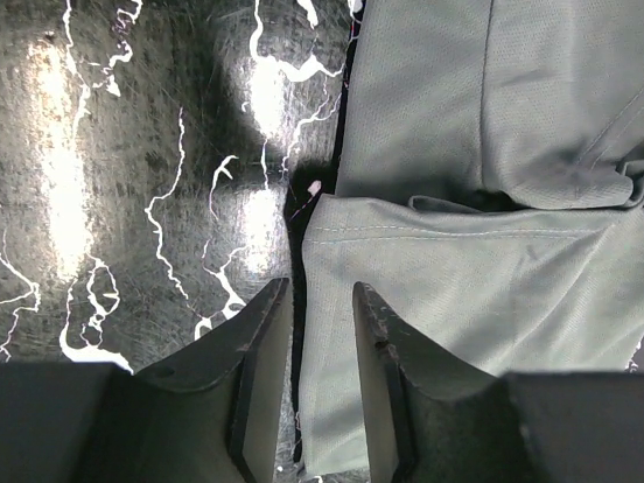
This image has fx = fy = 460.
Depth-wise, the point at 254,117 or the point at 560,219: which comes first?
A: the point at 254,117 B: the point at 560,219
A
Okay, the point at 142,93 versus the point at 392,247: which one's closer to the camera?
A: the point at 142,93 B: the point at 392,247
A
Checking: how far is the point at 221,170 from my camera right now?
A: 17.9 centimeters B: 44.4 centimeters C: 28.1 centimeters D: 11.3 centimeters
A
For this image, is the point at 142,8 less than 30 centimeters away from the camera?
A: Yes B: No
A
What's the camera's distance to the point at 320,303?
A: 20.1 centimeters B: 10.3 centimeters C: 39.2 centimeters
A
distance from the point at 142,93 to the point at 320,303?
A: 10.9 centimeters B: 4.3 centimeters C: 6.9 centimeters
A
